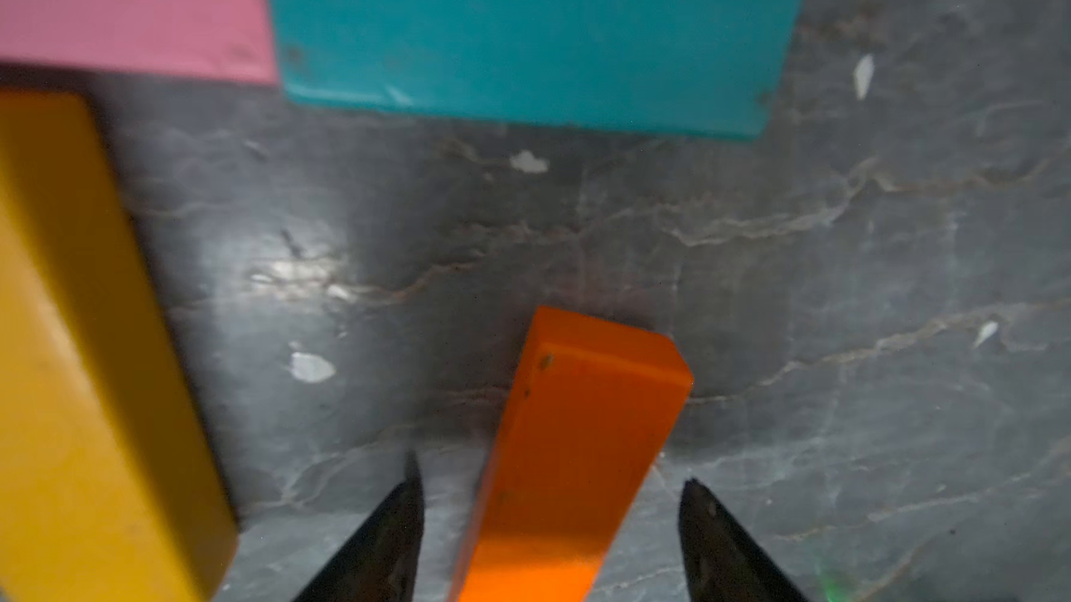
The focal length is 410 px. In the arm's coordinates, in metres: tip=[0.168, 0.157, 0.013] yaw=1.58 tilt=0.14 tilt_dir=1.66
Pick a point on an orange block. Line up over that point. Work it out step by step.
Orange block: at (600, 388)
Spot straight below the gripper: (563, 501)
Offset right in the image: about 0.005 m
Offset up in the image: about 0.037 m
Image right, in the arm's axes = (cos(yaw), sin(yaw)) = (cos(1.58), sin(1.58)) = (-0.009, 1.000)
Image up, in the arm's axes = (-sin(yaw), cos(yaw)) = (-1.000, -0.009)
Move = offset right * image right + offset up * image up = 0.005 * (-0.009, 1.000) + 0.037 * (-1.000, -0.009) = (-0.037, 0.005) m
Goal = tip + move = (0.168, 0.157) + (-0.037, 0.005) = (0.131, 0.162) m
Length of the move = sqrt((-0.037)^2 + 0.005^2) = 0.037 m
Lined up to begin with (within 0.02 m)? 0.037 >= 0.02, so no
